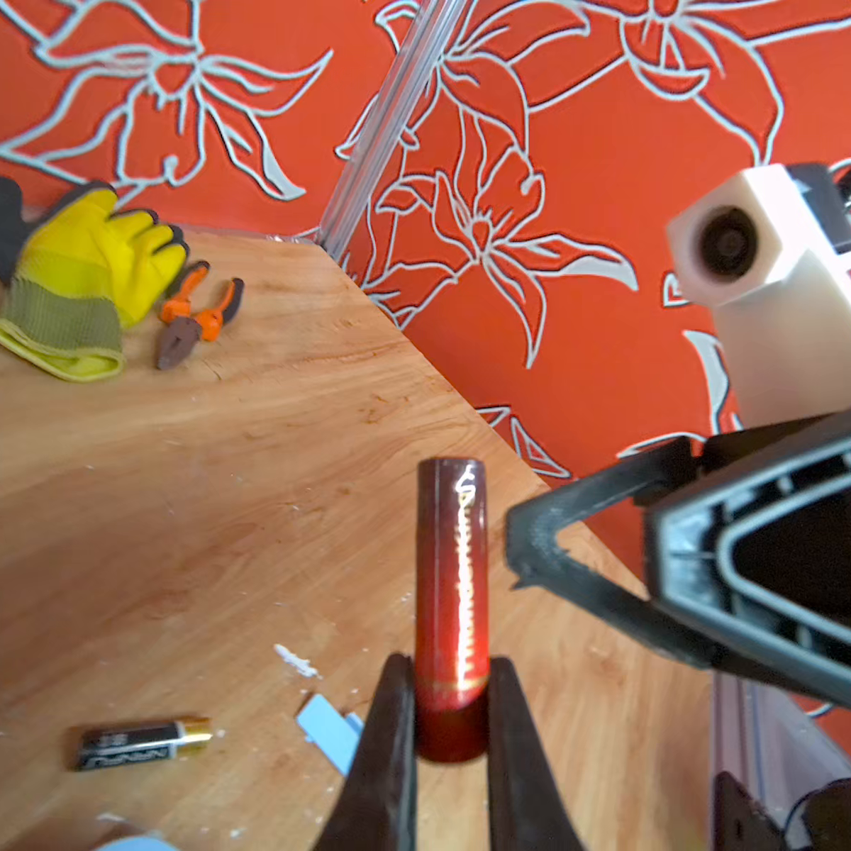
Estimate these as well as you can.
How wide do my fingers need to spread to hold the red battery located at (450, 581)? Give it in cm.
1.3 cm
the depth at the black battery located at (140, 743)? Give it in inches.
8.0 in
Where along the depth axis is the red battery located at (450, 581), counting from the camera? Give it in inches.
3.3 in
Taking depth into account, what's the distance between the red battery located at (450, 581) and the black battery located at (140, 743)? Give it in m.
0.209 m
